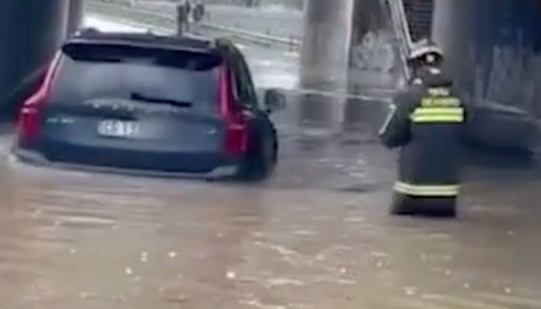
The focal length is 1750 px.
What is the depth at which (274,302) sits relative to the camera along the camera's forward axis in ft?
31.4

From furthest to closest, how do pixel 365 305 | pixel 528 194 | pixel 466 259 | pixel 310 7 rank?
pixel 310 7 → pixel 528 194 → pixel 466 259 → pixel 365 305

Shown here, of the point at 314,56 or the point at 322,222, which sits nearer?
the point at 322,222

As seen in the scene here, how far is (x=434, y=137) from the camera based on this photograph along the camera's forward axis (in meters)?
13.4

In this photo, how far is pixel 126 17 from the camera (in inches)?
2749

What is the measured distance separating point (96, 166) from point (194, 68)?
1118mm

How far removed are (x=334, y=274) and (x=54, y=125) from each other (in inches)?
157

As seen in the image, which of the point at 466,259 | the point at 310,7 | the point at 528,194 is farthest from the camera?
the point at 310,7

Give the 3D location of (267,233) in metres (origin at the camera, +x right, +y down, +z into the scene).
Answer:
(-0.02, 0.56, 12.35)

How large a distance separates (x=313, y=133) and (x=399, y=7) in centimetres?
849

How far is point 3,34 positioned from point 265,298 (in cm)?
1335

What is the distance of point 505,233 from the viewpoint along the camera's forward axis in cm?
1352

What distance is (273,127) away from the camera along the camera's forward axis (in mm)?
16188

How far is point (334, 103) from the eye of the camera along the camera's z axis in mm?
33906

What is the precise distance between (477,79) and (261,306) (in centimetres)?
2123

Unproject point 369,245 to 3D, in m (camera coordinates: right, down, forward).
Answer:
(0.69, 0.63, 12.14)

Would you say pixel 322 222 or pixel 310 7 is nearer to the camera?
pixel 322 222

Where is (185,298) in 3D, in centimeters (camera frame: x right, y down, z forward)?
(-46, 78, 950)

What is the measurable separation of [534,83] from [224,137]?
40.9 ft

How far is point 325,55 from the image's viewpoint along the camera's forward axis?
52.3 metres

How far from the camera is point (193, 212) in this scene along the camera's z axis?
1305 cm

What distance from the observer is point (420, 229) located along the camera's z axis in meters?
13.0

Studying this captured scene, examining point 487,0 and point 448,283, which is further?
point 487,0
